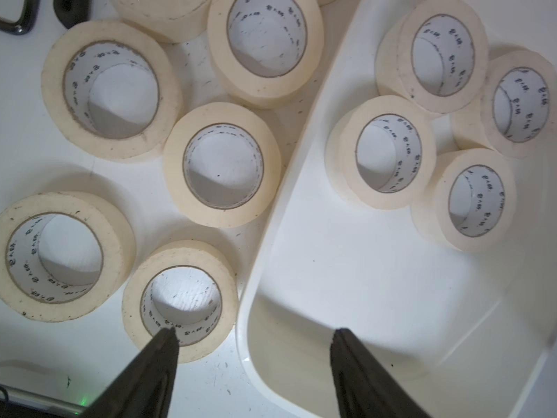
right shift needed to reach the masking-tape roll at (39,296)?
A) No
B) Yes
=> A) No
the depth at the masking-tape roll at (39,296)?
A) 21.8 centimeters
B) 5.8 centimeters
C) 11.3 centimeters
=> A) 21.8 centimeters
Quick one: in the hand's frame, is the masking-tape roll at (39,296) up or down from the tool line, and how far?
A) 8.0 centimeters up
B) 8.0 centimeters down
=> B) 8.0 centimeters down
